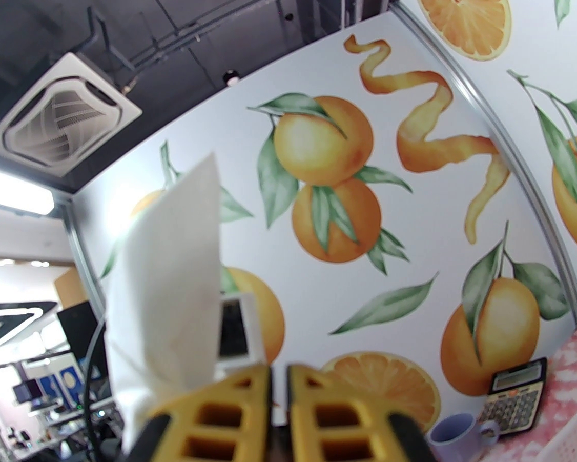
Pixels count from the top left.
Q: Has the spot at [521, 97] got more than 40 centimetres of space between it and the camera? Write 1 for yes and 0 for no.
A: 1
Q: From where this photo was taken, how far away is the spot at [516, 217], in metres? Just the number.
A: 0.65
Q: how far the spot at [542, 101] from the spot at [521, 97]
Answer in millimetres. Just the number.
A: 60
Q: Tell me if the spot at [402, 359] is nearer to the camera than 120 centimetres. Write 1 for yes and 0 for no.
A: 1
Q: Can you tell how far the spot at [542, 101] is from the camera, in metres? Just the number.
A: 0.47
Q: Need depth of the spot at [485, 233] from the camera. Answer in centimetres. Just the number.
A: 66
